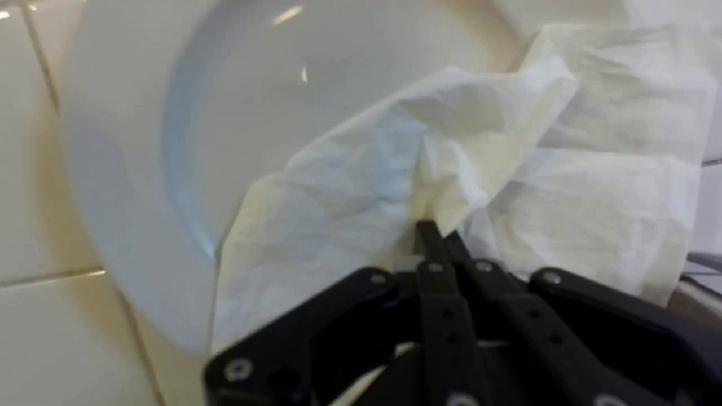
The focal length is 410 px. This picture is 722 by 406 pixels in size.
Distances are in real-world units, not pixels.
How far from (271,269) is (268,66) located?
0.083 metres

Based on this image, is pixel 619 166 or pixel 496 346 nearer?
pixel 496 346

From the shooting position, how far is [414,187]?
16.9 cm

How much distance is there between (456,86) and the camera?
156 millimetres

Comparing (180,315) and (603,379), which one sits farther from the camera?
(180,315)

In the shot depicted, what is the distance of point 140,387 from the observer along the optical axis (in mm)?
205

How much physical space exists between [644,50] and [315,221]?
145 mm

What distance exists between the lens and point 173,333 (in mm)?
178

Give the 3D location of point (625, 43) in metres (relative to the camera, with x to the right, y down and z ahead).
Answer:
(0.101, -0.062, 0.160)

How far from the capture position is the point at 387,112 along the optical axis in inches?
6.35

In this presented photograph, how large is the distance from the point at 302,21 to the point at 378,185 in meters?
0.069

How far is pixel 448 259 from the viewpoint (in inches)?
5.33

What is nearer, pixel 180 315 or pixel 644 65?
pixel 644 65

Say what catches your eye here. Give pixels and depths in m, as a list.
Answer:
- plate [287, 95]: 0.164 m
- tissue [339, 209]: 0.171 m

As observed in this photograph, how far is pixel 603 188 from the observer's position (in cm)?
16.5

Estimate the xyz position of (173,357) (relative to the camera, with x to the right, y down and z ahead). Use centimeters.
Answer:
(-9.1, 7.4, 20.0)

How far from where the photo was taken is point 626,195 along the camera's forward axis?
164mm

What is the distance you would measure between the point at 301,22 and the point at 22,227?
15.3 centimetres
